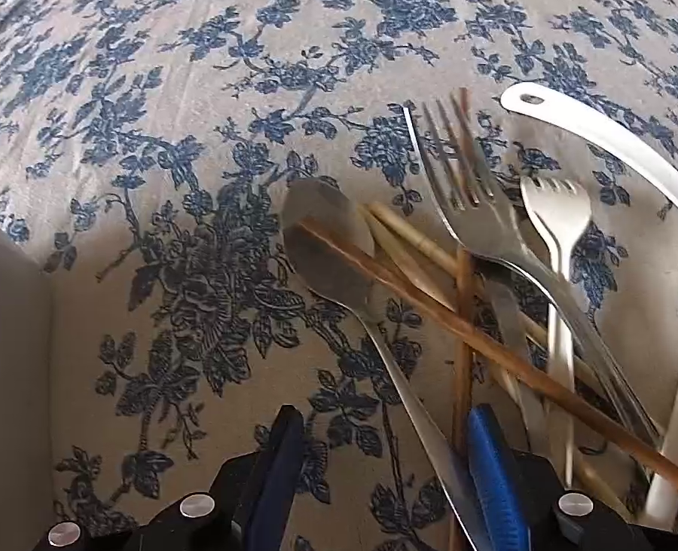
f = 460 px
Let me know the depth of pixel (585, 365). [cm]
~13.0 cm

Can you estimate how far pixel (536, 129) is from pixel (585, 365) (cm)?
~11.2 cm

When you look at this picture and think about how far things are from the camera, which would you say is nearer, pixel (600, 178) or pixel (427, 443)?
pixel (427, 443)

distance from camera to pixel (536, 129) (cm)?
~18.8 cm

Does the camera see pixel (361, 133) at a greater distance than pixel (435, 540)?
yep

